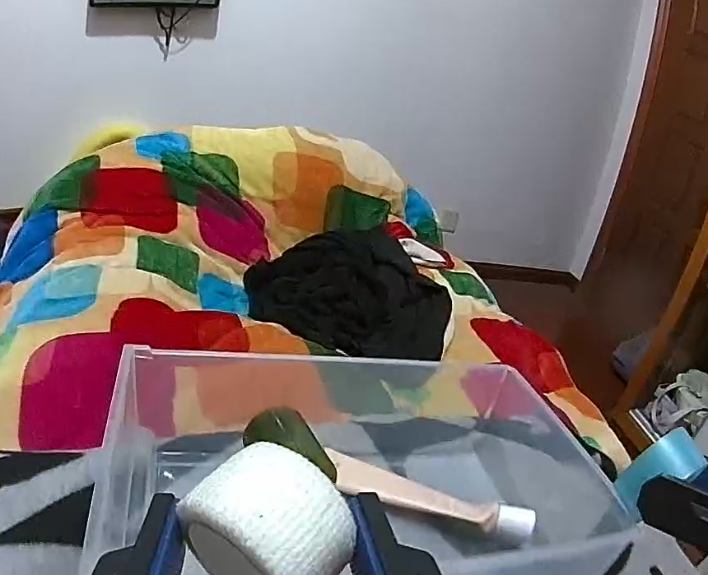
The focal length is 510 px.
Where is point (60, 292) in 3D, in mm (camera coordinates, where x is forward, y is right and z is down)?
(568, -370, -6)

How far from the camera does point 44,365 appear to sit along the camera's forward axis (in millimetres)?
413

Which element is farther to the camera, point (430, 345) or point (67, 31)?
point (67, 31)

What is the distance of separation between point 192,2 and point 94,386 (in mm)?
1367

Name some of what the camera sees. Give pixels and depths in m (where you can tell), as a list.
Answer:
- green bottle (289, 434)
- colourful quilt (186, 245): 0.752 m
- clear plastic box (137, 418)
- beige tube (421, 496): 0.289 m
- white bandage roll (268, 537): 0.085 m
- tape roll (668, 459): 0.153 m

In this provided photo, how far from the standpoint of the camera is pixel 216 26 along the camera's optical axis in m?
1.461

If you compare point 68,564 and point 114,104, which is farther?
point 114,104

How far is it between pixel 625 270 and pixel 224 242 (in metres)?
2.050

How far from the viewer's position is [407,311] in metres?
0.780

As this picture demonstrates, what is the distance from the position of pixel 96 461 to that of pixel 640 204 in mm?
2431

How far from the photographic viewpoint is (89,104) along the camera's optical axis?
4.679 feet

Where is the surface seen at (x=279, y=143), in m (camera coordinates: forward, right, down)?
(0.913, -0.130, -0.271)

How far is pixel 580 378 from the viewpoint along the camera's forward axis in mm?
1751

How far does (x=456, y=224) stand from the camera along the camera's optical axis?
2.217 m

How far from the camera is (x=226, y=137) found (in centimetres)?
89.8

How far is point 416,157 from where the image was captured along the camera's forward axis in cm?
197.9

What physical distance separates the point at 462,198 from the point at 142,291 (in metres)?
1.760

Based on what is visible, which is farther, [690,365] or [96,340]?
[690,365]
